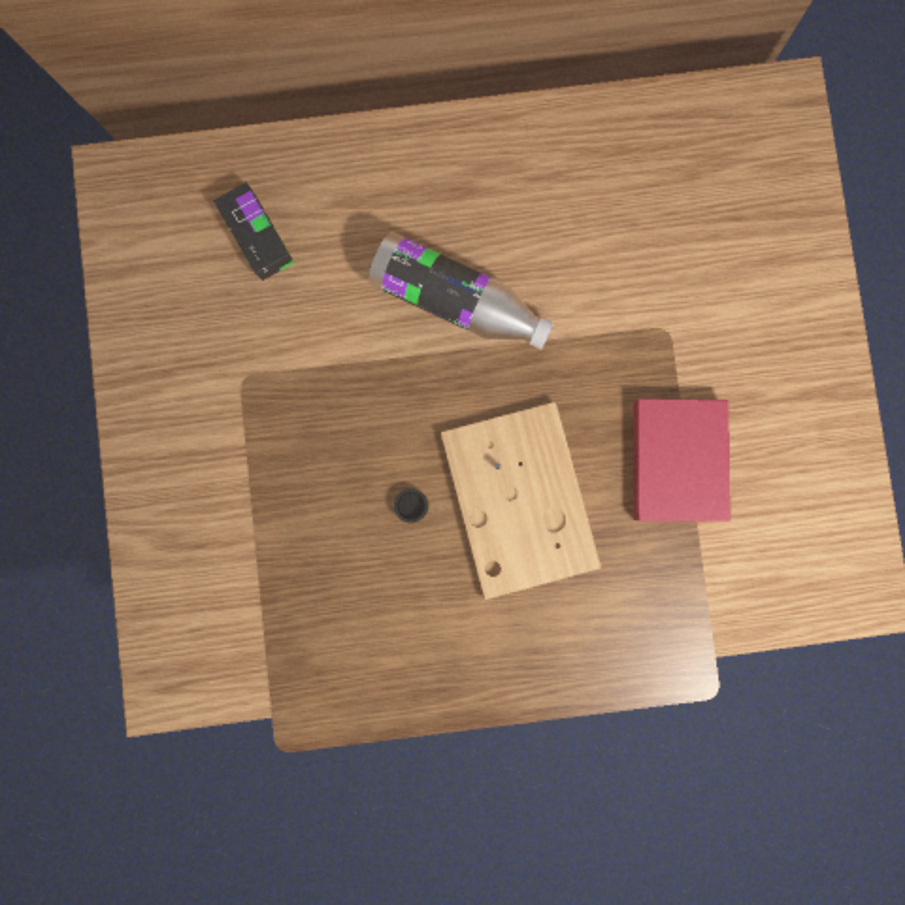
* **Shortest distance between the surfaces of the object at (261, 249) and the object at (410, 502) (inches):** 10.5 inches
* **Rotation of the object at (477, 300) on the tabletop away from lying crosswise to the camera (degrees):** 26°
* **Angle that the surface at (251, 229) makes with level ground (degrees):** 0°
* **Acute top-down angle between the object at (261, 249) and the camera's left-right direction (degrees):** 60°
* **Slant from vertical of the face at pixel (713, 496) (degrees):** 90°
